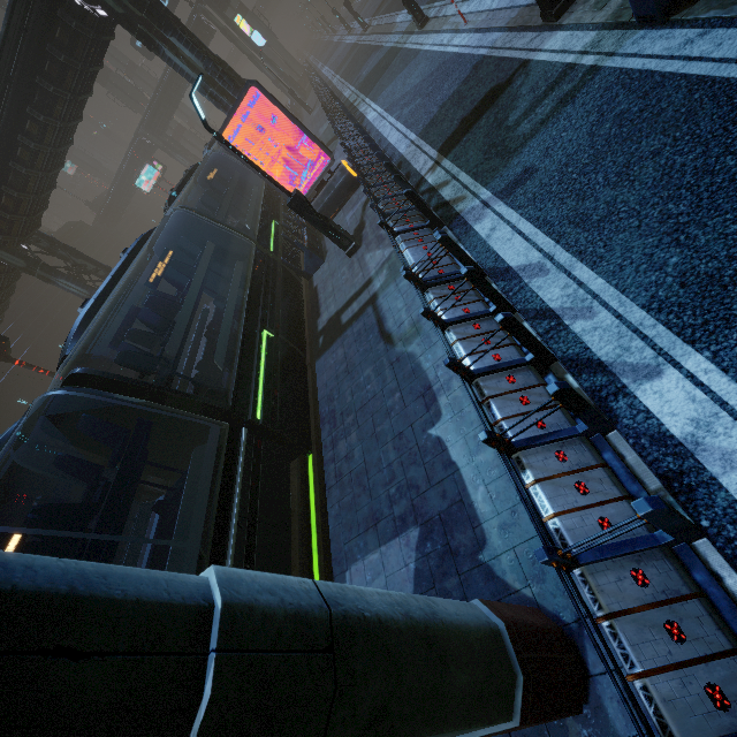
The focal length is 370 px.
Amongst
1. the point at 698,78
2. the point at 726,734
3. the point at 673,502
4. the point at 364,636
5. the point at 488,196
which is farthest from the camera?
the point at 488,196

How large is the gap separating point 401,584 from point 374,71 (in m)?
26.0

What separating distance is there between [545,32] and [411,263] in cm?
724

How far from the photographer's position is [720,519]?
322 centimetres

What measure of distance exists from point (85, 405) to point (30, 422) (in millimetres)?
28393

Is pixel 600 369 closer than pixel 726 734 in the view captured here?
No

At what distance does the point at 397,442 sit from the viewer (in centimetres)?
662

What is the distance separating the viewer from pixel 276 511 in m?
6.68

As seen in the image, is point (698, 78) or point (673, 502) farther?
point (698, 78)

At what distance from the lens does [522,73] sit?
29.6 ft

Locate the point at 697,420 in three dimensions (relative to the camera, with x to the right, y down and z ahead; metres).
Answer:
(3.24, 0.52, 3.63)

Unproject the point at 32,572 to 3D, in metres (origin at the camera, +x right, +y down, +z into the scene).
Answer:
(-1.29, 0.79, 1.42)

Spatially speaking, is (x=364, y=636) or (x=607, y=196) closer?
(x=364, y=636)

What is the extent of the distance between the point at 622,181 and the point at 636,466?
14.1 feet

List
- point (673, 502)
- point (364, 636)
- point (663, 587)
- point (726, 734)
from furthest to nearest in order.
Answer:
point (673, 502)
point (663, 587)
point (726, 734)
point (364, 636)

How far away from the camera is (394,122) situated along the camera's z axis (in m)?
14.7

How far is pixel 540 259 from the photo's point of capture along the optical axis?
601cm

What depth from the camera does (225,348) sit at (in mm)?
8828

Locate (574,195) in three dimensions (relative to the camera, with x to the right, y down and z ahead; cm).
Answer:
(339, -286, 609)

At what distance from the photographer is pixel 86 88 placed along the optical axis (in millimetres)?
16609

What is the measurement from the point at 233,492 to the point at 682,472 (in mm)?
6050

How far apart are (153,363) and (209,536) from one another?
3904 millimetres

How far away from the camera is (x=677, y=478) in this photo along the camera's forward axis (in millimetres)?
3553
